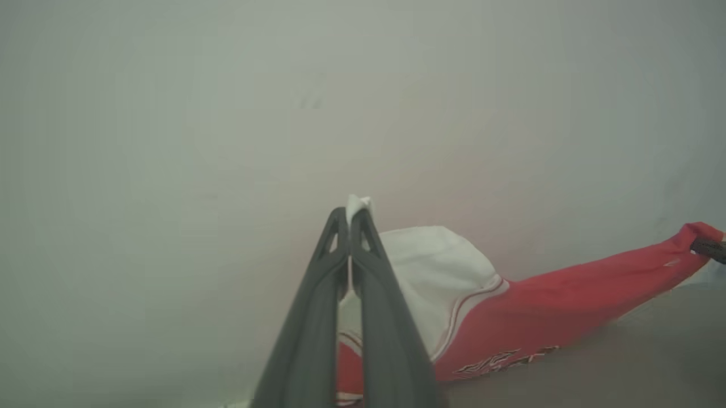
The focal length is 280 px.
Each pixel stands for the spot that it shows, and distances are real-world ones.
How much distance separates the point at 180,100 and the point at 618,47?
0.50m

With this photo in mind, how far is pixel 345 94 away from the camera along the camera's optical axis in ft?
0.93

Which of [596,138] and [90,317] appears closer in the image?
[90,317]

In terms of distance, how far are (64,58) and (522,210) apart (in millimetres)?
523

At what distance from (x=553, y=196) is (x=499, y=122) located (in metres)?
0.15

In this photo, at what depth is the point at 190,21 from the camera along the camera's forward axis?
23.4 centimetres

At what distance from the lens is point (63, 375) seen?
33.7cm

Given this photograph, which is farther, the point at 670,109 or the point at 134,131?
the point at 670,109

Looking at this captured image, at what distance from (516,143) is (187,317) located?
1.514ft

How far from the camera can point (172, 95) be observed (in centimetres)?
25.1

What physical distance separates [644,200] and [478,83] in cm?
38.2

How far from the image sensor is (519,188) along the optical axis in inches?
14.59

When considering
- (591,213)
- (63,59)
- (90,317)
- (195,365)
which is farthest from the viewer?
(591,213)

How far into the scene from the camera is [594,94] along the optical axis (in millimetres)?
343

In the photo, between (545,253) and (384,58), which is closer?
(384,58)

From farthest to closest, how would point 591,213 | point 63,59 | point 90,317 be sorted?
point 591,213
point 90,317
point 63,59

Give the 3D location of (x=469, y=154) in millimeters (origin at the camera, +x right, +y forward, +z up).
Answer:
(131, 336, 49)

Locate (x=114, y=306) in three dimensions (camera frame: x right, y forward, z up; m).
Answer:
(-0.289, 0.315, -0.131)

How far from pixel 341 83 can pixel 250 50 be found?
0.287 ft

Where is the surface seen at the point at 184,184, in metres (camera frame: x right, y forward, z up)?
(-0.181, 0.282, 0.011)

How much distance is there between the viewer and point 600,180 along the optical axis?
398 millimetres

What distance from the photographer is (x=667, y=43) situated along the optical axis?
0.34 meters

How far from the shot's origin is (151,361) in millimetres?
352
